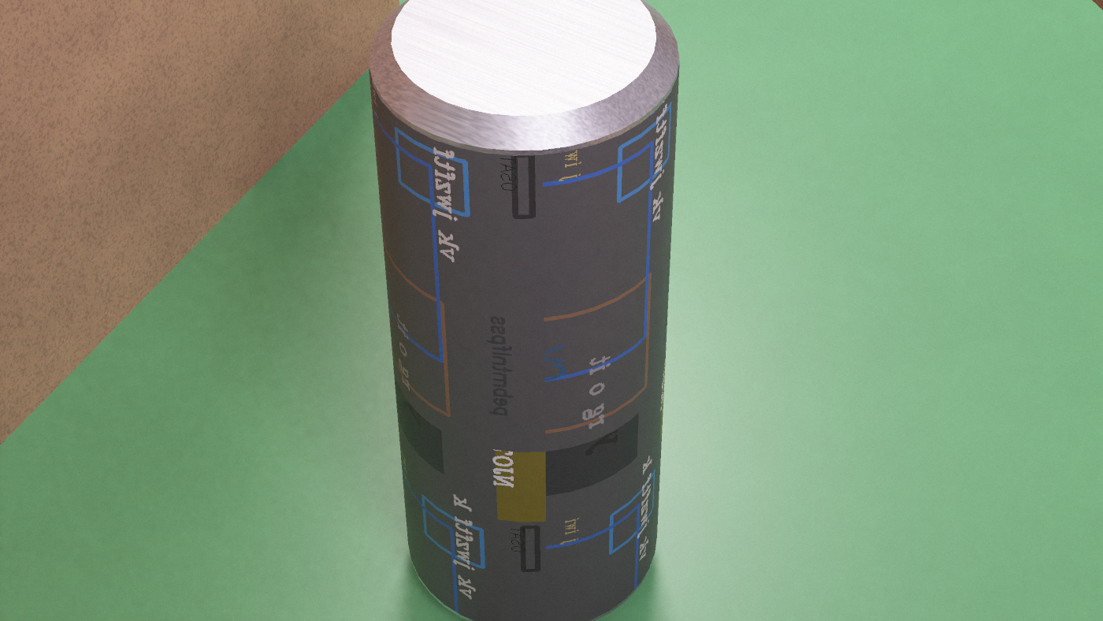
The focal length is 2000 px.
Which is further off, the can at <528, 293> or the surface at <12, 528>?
The surface at <12, 528>
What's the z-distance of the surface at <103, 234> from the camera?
46.5 centimeters
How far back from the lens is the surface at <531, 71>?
33.2 centimeters
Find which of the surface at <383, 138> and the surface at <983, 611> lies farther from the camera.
The surface at <983, 611>
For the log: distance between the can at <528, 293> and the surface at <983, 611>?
13.6 centimeters
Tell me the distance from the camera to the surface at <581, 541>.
39.2 centimeters
